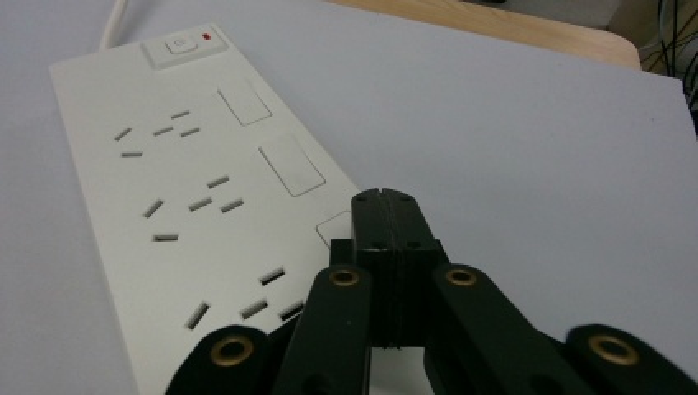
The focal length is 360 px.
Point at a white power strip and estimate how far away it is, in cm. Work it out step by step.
Location: (219, 193)
Endpoints: (94, 232), (334, 164)
Apparent size = sqrt((334 - 94)^2 + (232 - 164)^2) = 249 px
Actual size: about 8.5 cm
Distance from the camera = focal length * actual size / apparent size = 360 * 8.5 / 249 = 12.3 cm
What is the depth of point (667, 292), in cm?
13.7
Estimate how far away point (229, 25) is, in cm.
24.6
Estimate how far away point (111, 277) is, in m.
0.108
